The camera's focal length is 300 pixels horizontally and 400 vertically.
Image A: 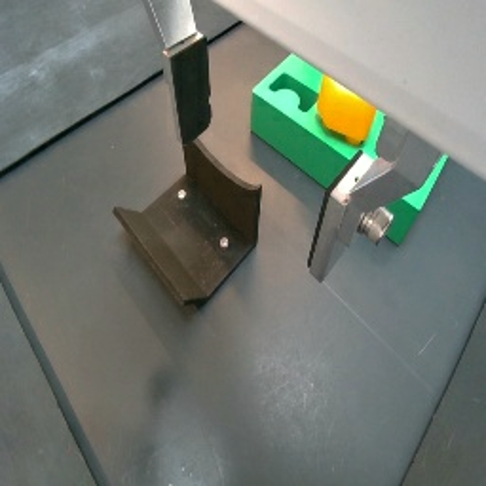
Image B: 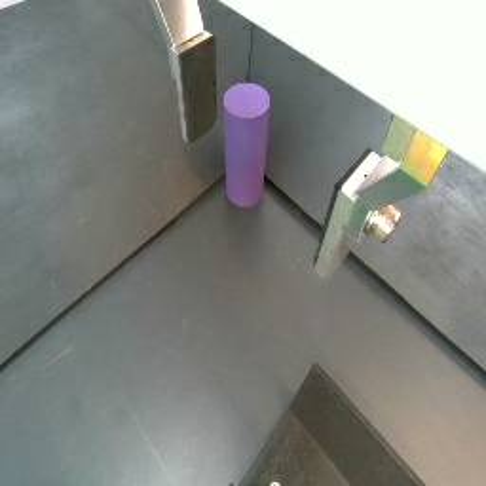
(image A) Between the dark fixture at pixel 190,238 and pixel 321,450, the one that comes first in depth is pixel 321,450.
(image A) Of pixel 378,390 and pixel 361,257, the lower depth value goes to pixel 378,390.
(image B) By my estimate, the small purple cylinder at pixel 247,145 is 321 millimetres from the camera.
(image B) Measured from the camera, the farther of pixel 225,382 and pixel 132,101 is pixel 132,101.
